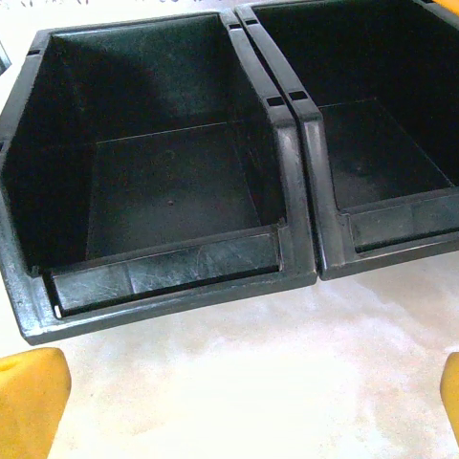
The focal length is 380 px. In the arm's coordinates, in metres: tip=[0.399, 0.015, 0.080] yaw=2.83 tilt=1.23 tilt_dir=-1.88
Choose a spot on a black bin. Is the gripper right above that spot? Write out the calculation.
Black bin: pixel (139, 177)
Going straight down, the gripper lands at: (255, 446)
Offset right in the picture: about -0.076 m
Offset up in the picture: about 0.158 m
Picture right, in the arm's axes = (cos(yaw), sin(yaw)) = (cos(2.83), sin(2.83)) = (-0.952, 0.307)
Picture up, in the arm's axes = (-sin(yaw), cos(yaw)) = (-0.307, -0.952)
Move = offset right * picture right + offset up * picture up = -0.076 * (-0.952, 0.307) + 0.158 * (-0.307, -0.952) = (0.024, -0.174) m
New position = tip + move = (0.399, 0.015) + (0.024, -0.174) = (0.423, -0.159) m
Distance to move = sqrt(0.024^2 + (-0.174)^2) = 0.176 m
Lined up (within 0.02 m)? 0.176 >= 0.02, so no
